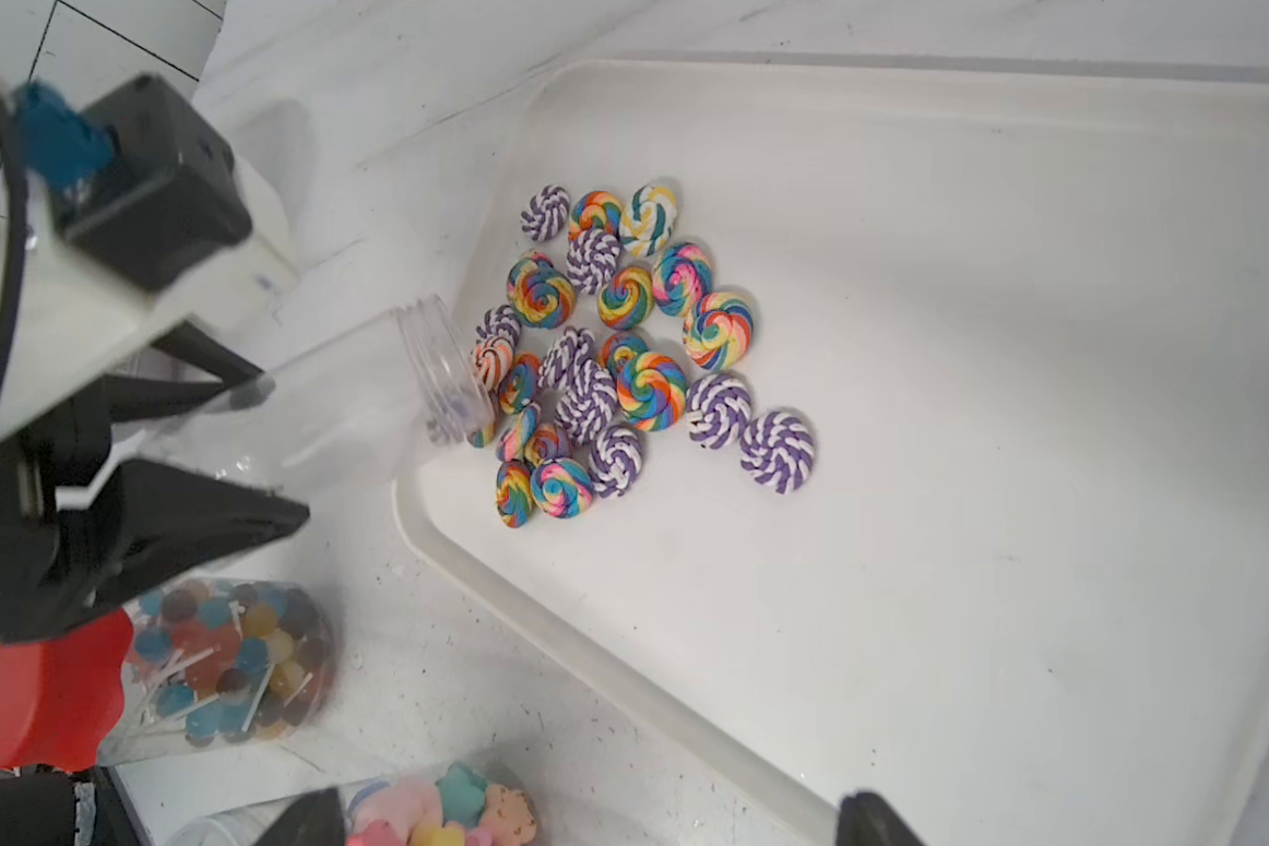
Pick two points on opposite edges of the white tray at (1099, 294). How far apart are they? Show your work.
Actual span: about 22.9 cm
Edges: (749, 794), (1040, 76)
Span in the image = sqrt((1040 - 749)^2 + (794 - 76)^2) = 775 px
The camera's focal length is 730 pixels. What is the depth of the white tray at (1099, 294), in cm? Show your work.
Distance from the camera = focal length * actual span / span in the image = 730 * 22.9 / 775 = 21.6 cm
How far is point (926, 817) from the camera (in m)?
0.21
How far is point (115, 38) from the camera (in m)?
0.60
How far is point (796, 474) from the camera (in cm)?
24.6
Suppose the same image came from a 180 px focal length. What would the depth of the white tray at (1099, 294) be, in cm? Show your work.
Distance from the camera = focal length * actual span / span in the image = 180 * 22.9 / 775 = 5.3 cm
